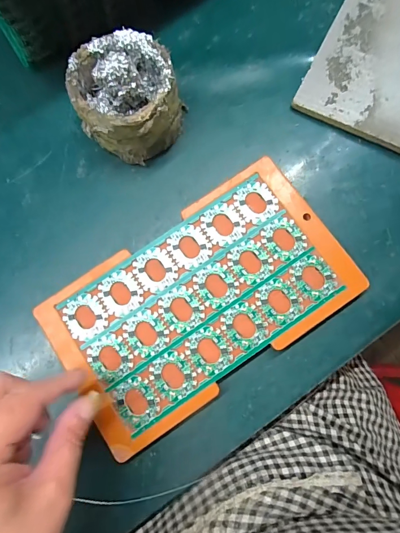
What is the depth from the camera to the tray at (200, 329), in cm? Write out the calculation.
Edges: (95, 425), (349, 256)
Real size parallel to the image plane ≈ 24.6 cm
Size in the image = √((349 − 95)² + (425 − 256)²) = 305 px
Focal length ≈ 330 px
Distance = focal length × real size ÷ size in the image = 330 × 24.6 ÷ 305 = 26.6 cm
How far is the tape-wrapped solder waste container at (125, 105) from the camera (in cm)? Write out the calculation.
Edges: (128, 28), (129, 164)
Real size parallel to the image plane ≈ 11.3 cm
Size in the image = √((129 − 128)² + (164 − 28)²) = 136 px
Distance = focal length × real size ÷ size in the image = 330 × 11.3 ÷ 136 = 27.4 cm
